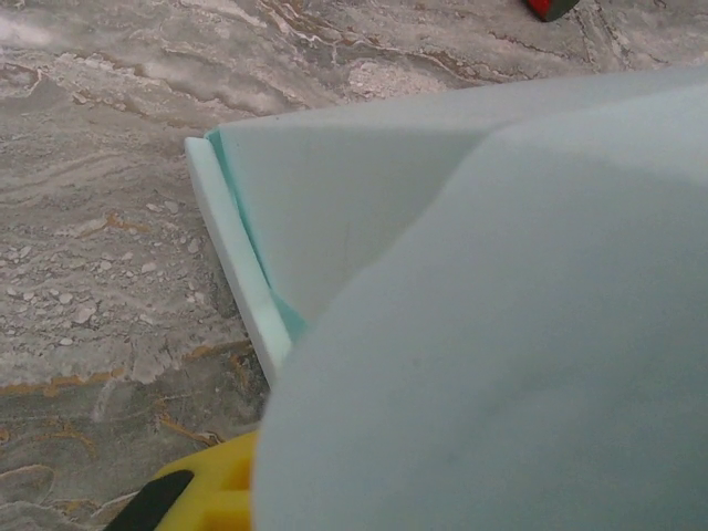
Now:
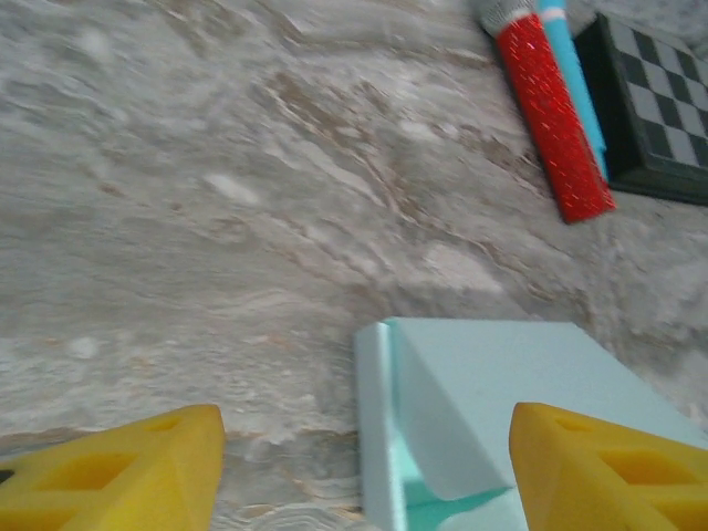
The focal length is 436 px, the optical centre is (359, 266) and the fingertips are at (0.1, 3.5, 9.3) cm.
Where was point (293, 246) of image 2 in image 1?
[126, 91]
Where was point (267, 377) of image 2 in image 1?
[112, 281]
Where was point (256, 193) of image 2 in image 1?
[46, 29]
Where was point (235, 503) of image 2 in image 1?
[81, 503]
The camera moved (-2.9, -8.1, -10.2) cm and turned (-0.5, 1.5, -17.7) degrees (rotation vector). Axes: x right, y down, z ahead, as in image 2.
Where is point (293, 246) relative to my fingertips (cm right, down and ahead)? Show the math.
Match in image 1: (126, 91)
Lens distortion: small
Corrected for the turn = (126, 91) rotated by (0.5, -1.5, 17.7) degrees = (177, 19)
Shift in y = 19 − 246 = -227 px
Pixels from centre = 19 − 266 = -247 px
Depth = (focal length × move down − pixels from centre × move ahead) ÷ shift = (436 × (-8.1) − (-247) × (-10.2)) ÷ (-227) = (-3531.6 − 2519.4) ÷ (-227) = -6051 ÷ (-227) = 26.7 cm
Right of the camera = (x − centre x) × depth ÷ focal length = (293 − 359) × 26.7 ÷ 436 = -4.0 cm
Down from the camera = (y − centre y) × depth ÷ focal length = (246 − 266) × 26.7 ÷ 436 = -1.2 cm
From the fingertips = (right, down, depth) − fingertips = (-4.0, -1.2, 26.7) − (0.1, 3.5, 9.3) = (-4.1, -4.7, 17.4) cm
Between the fingers? no
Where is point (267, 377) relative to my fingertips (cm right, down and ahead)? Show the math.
Match in image 1: (112, 281)
Lens distortion: small
Corrected for the turn = (112, 281) rotated by (0.5, -1.5, 17.7) degrees = (105, 199)
Shift in y = 199 − 377 = -178 px
Pixels from centre = 199 − 266 = -67 px
Depth = (focal length × move down − pixels from centre × move ahead) ÷ shift = (436 × (-8.1) − (-67) × (-10.2)) ÷ (-178) = (-3531.6 − 683.4) ÷ (-178) = -4215 ÷ (-178) = 23.7 cm
Right of the camera = (x − centre x) × depth ÷ focal length = (267 − 359) × 23.7 ÷ 436 = -5.0 cm
Down from the camera = (y − centre y) × depth ÷ focal length = (377 − 266) × 23.7 ÷ 436 = 6.0 cm
From the fingertips = (right, down, depth) − fingertips = (-5.0, 6.0, 23.7) − (0.1, 3.5, 9.3) = (-5.1, 2.5, 14.4) cm
Between the fingers? no
